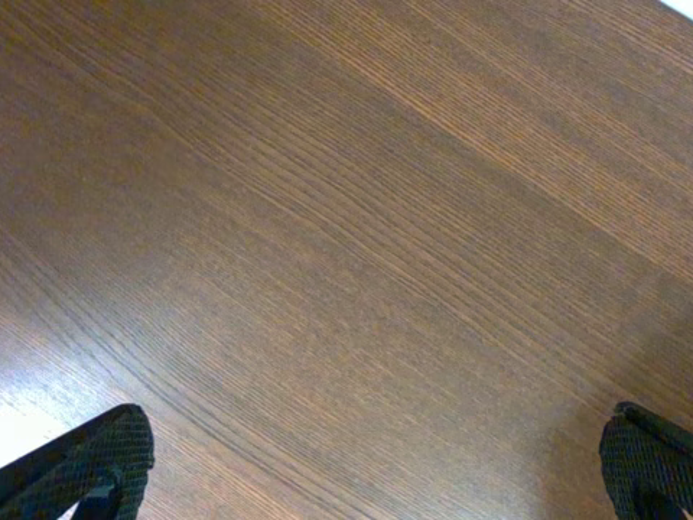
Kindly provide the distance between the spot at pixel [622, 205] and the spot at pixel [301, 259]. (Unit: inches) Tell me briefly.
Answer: My estimate is 8.8 in.
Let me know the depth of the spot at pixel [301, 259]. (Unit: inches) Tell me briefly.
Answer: The camera is 13.1 in from the spot at pixel [301, 259].
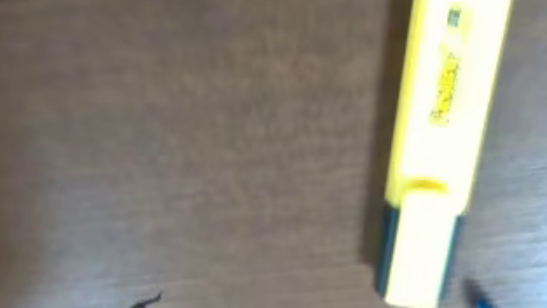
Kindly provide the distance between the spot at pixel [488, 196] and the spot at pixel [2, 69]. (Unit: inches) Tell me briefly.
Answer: My estimate is 6.3 in.
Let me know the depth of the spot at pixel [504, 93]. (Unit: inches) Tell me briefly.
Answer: The camera is 6.4 in from the spot at pixel [504, 93].
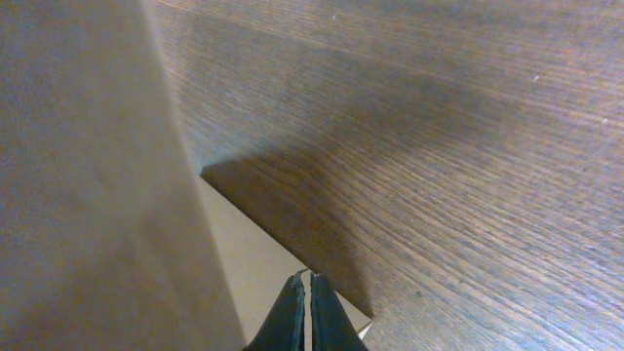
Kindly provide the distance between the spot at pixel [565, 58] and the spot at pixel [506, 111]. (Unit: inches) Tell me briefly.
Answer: My estimate is 1.3 in.
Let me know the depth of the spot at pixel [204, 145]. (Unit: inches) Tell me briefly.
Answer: The camera is 11.0 in from the spot at pixel [204, 145].
